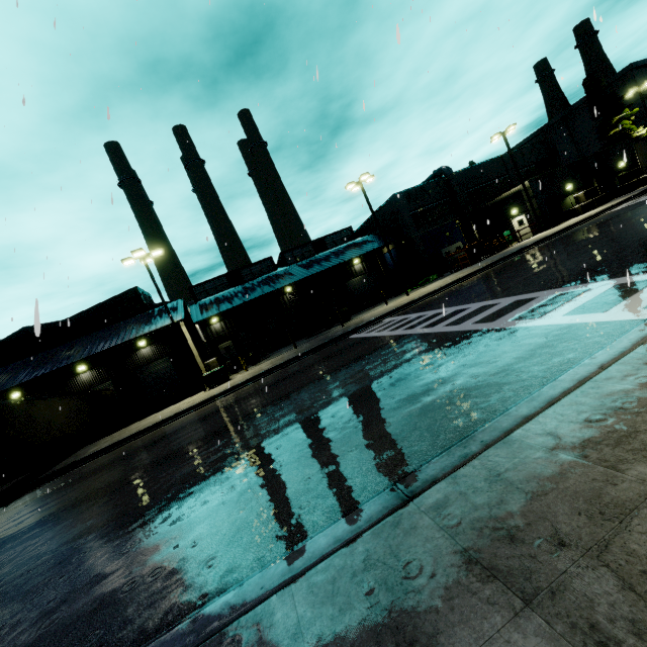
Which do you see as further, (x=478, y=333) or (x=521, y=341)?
(x=478, y=333)

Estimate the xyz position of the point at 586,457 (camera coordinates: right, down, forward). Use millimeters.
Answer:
(2159, 1098, 2652)

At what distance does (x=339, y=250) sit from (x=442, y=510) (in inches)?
1509

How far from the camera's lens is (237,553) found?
152 inches

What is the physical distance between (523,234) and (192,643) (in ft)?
126

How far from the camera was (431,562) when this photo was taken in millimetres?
2338

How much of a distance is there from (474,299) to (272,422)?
9.59 metres

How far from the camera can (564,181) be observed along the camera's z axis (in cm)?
3106

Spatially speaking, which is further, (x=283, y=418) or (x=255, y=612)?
(x=283, y=418)

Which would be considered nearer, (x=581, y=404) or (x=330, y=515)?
(x=581, y=404)

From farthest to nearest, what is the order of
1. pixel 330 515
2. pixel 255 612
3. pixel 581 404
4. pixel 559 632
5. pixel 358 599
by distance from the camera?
pixel 330 515 → pixel 581 404 → pixel 255 612 → pixel 358 599 → pixel 559 632

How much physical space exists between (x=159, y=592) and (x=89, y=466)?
13.7 m

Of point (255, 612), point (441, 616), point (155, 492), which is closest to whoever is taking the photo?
point (441, 616)

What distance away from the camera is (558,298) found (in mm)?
8320

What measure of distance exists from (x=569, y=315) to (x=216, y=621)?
776 cm

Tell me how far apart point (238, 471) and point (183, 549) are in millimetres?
1893

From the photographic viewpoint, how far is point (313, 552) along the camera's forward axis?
2900mm

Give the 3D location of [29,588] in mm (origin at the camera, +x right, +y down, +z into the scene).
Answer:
(-4787, 4326, 5273)

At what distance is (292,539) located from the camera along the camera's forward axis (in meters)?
3.67

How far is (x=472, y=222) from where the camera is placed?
3616 cm

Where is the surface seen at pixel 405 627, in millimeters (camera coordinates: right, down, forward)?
(506, 1867, 1988)

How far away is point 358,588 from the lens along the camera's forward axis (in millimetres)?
2385

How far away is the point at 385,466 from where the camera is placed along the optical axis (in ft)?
14.0
